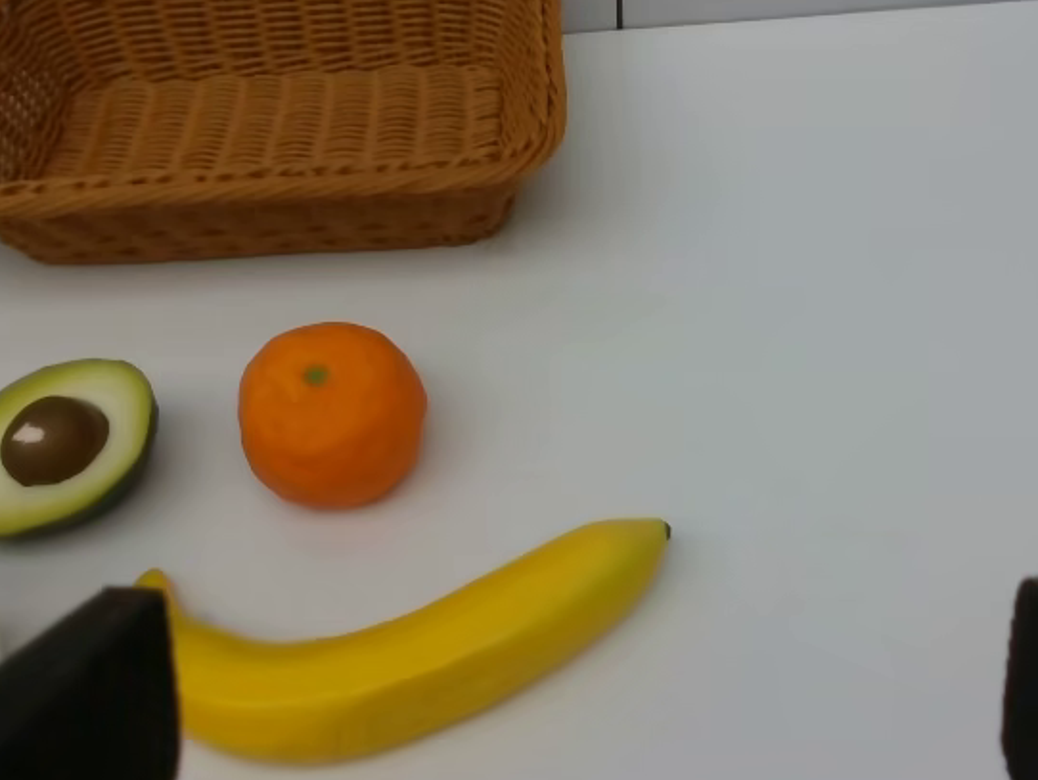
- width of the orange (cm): 6.9
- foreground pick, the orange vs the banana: banana
